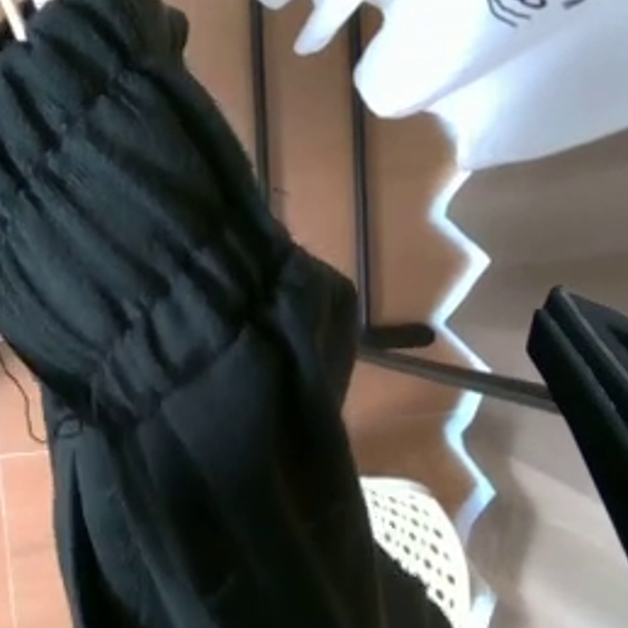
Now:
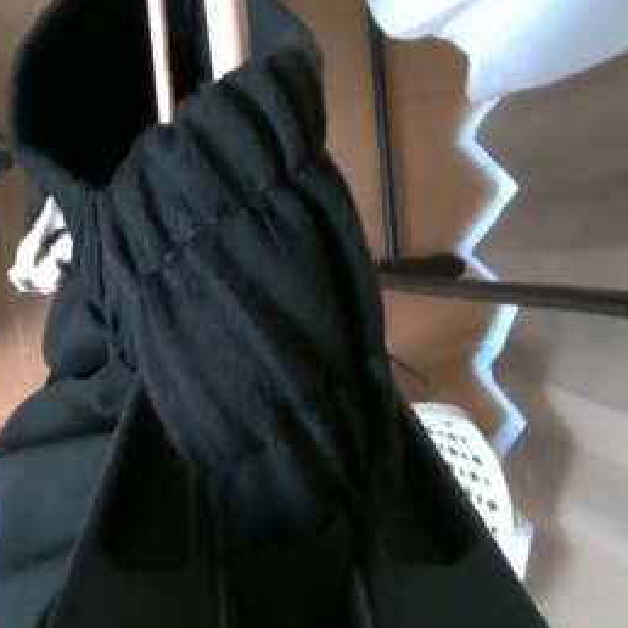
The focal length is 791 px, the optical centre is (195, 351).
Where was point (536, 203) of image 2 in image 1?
[508, 279]
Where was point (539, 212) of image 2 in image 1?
[510, 289]
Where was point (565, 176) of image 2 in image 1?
[540, 256]
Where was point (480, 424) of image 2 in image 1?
[443, 499]
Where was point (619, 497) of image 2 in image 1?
[576, 575]
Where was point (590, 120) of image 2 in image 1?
[560, 205]
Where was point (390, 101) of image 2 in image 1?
[370, 170]
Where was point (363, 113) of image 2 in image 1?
[343, 180]
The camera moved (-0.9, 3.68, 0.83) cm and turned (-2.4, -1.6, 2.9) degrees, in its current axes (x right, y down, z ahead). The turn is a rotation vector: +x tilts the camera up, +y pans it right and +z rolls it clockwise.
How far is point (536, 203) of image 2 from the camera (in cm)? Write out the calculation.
Match in image 1: (508, 279)
Lens distortion: small
Corrected for the turn = (508, 279) rotated by (2.4, 1.6, -2.9) degrees = (531, 228)
Disparity in y = 228 - 203 = 25 px
Pixels from centre = 228 - 351 = -123 px
Depth = (focal length * move down - pixels from centre * move ahead) / disparity = (791 * 3.68 - (-123) * 0.83) / 25 = (2910.88 - (-102.09)) / 25 = 3012.97 / 25 = 120.5 cm
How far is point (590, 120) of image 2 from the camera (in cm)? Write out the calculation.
Match in image 1: (560, 205)
Lens distortion: small
Corrected for the turn = (560, 205) rotated by (2.4, 1.6, -2.9) degrees = (582, 149)
Disparity in y = 149 - 120 = 29 px
Pixels from centre = 149 - 351 = -202 px
Depth = (focal length * move down - pixels from centre * move ahead) / disparity = (791 * 3.68 - (-202) * 0.83) / 29 = (2910.88 - (-167.66)) / 29 = 3078.54 / 29 = 106.2 cm
